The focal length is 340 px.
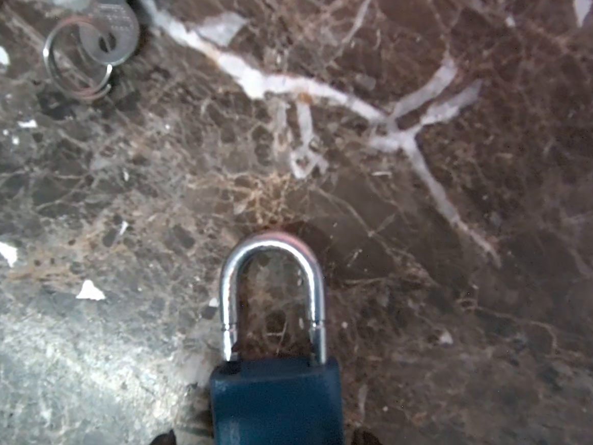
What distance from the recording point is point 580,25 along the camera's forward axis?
11.2cm

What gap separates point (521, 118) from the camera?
11.0 cm

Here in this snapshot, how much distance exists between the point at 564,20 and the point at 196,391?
149mm

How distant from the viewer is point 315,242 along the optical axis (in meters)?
0.105

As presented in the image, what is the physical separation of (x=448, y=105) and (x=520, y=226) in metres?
0.040

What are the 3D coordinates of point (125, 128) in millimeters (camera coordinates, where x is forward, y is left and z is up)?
(100, 51, 26)

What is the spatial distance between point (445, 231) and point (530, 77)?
4.8cm

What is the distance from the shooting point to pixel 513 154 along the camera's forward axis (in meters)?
0.110

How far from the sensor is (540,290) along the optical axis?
11.1cm

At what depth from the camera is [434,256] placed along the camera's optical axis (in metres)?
0.108

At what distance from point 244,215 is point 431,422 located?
8.5 cm

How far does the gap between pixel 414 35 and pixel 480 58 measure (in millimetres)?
20

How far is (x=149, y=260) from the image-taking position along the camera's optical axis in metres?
0.101

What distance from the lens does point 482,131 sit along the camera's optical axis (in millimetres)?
109

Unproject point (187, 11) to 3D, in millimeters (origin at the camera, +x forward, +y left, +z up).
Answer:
(102, 32, 56)

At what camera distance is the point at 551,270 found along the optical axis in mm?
111

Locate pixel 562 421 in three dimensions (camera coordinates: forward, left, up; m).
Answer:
(0.112, -0.083, -0.059)

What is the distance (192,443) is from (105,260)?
0.201 feet
